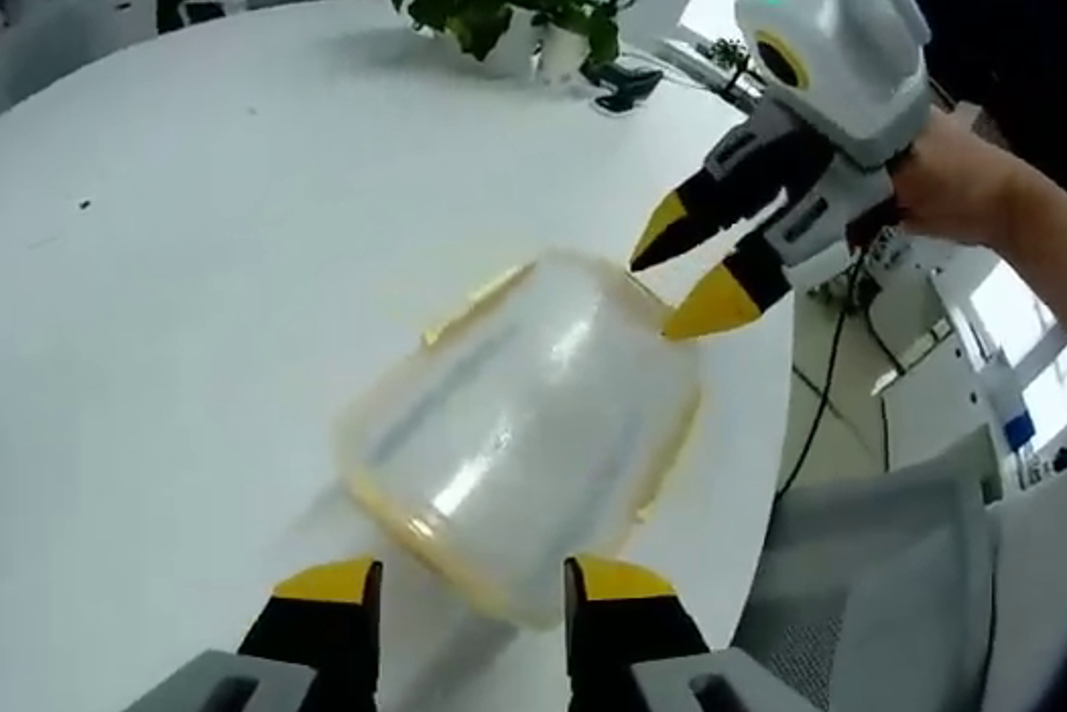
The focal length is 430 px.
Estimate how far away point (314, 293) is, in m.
0.253
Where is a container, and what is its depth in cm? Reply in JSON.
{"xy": [511, 450], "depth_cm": 23.3}
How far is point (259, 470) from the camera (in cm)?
18.6
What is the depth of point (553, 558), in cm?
20.4
